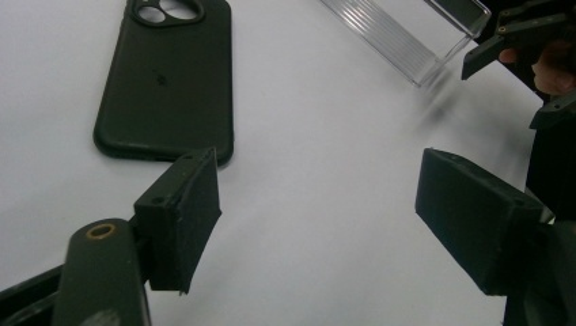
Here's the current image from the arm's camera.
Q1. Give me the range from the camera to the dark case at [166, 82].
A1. The dark case at [166, 82] is at a depth of 19.0cm.

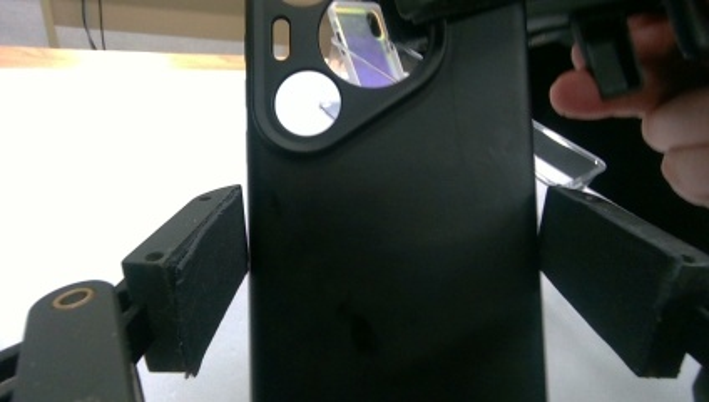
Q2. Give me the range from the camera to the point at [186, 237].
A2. The point at [186, 237] is at a depth of 6.7cm.

